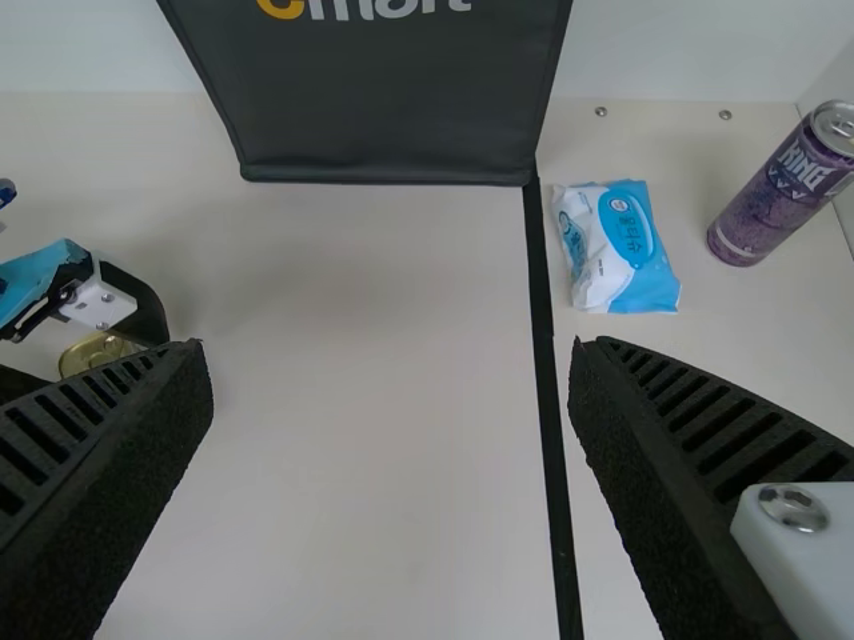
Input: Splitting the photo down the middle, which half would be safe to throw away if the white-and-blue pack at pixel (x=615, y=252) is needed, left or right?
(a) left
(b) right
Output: a
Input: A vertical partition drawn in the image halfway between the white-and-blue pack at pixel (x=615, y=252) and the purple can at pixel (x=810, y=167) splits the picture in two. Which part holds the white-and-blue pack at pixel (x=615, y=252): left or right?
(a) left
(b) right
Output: a
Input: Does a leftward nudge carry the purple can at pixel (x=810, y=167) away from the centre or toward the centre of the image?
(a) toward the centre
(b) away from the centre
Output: a
